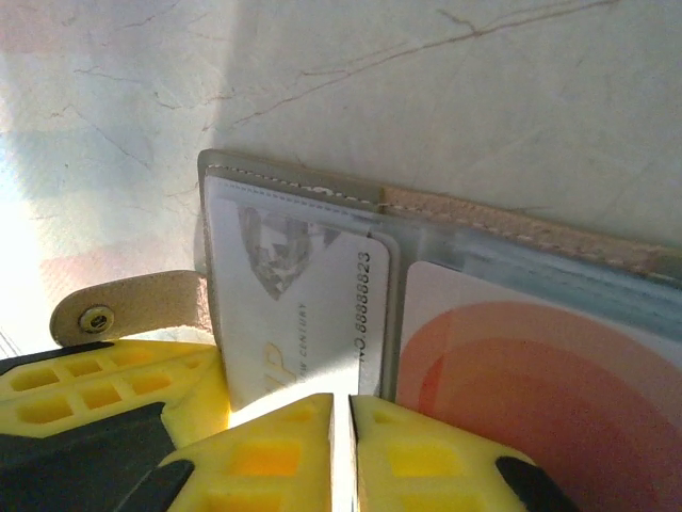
The whitish-grey credit card seen at (299, 285) sits 3.1 cm from the gripper's fingertips.
